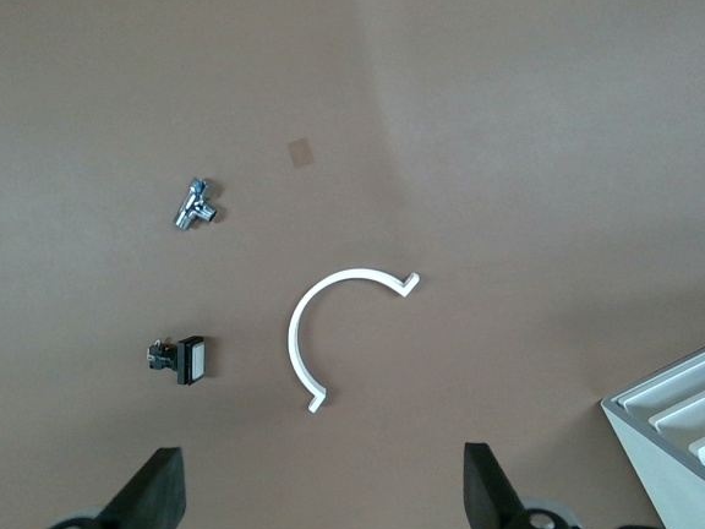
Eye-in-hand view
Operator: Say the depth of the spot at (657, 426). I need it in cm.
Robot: It's 47.2 centimeters away.
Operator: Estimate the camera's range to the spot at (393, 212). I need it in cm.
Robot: I'd say 54.3 centimeters.
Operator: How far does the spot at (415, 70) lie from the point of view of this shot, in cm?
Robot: About 53.0 centimeters.
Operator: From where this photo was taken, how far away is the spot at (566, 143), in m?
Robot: It's about 0.534 meters away.
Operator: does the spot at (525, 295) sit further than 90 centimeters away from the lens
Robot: no
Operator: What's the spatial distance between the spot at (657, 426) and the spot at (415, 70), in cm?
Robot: 45.4 centimeters or so.
